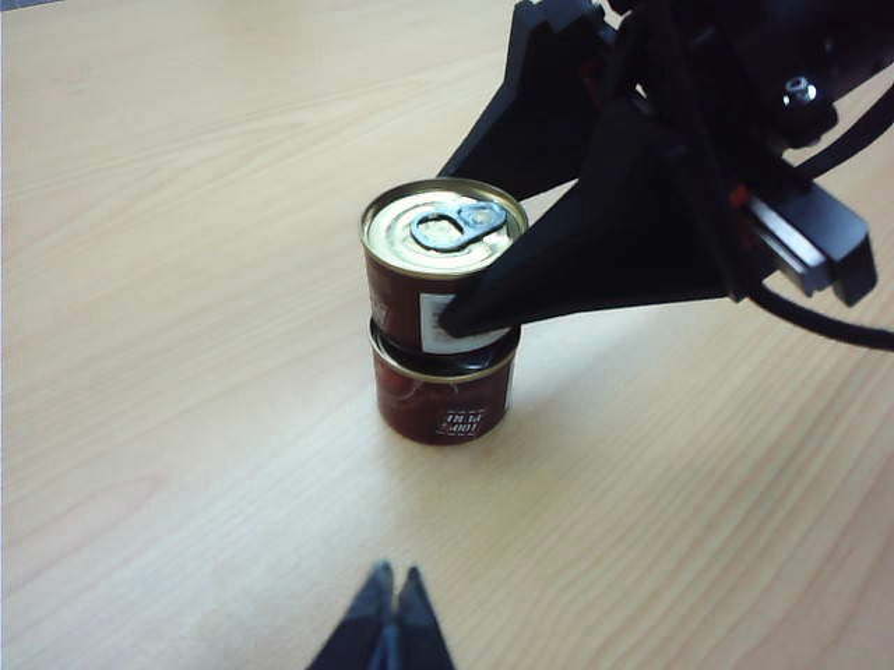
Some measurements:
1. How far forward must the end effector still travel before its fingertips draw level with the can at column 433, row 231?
13.2 centimetres.
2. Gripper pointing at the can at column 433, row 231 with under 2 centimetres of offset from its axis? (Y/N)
Y.
